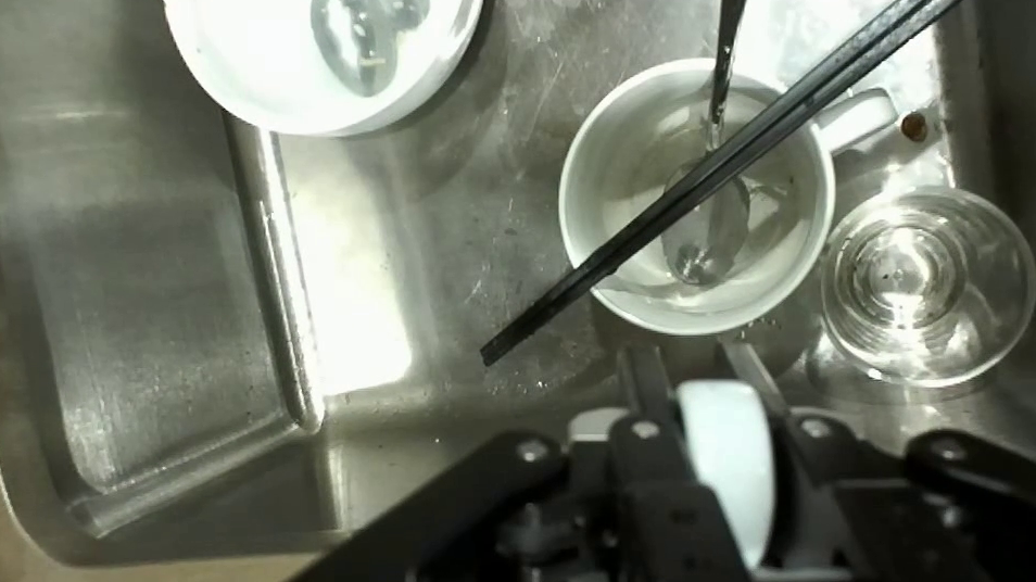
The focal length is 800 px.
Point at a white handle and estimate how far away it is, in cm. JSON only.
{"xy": [863, 113], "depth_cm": 30.5}
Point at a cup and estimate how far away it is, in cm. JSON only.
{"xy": [636, 142], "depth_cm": 35.1}
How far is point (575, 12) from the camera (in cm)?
40.7
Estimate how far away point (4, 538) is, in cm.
31.1
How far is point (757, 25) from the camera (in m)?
0.374
